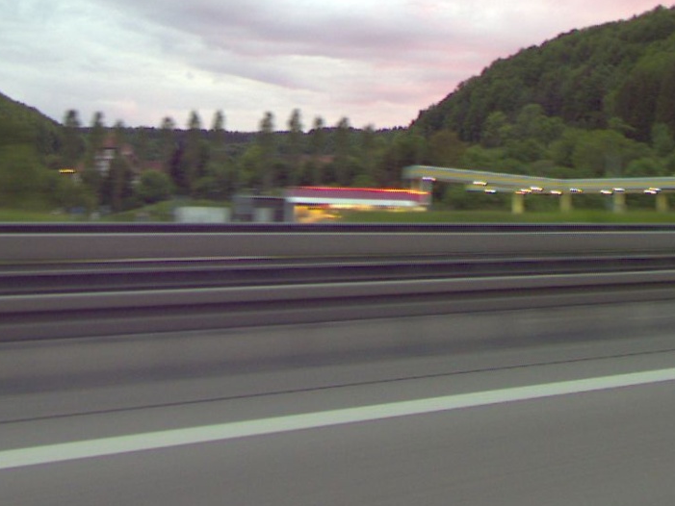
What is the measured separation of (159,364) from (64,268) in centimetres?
187

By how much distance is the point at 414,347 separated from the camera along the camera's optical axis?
31.1 feet

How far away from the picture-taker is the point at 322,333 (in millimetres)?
10145

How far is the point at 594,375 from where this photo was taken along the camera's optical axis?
27.8ft

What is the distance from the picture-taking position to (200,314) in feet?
24.1

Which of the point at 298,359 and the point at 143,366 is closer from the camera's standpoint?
the point at 143,366

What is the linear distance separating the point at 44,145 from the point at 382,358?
60527 mm

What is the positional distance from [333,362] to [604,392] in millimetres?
2148

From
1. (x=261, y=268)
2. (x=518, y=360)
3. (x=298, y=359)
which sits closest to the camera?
(x=298, y=359)

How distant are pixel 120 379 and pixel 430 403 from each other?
2360mm

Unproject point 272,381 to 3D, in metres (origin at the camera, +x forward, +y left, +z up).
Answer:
(7.45, 0.53, -0.96)

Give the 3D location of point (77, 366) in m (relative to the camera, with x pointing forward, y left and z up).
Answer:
(7.56, 2.12, -0.89)

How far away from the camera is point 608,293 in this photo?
10579 millimetres

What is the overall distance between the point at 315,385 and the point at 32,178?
164 ft

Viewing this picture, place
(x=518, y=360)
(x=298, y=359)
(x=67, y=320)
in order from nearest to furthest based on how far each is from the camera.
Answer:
1. (x=67, y=320)
2. (x=298, y=359)
3. (x=518, y=360)

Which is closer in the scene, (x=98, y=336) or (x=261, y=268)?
(x=98, y=336)

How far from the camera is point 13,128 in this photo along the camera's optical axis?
63.5 metres

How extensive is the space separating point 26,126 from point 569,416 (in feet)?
206

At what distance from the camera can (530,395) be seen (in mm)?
7574

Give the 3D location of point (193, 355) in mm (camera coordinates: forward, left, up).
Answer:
(8422, 1302, -883)

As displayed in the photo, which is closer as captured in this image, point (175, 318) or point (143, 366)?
point (175, 318)

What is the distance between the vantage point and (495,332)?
10.7 meters

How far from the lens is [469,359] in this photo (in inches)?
352
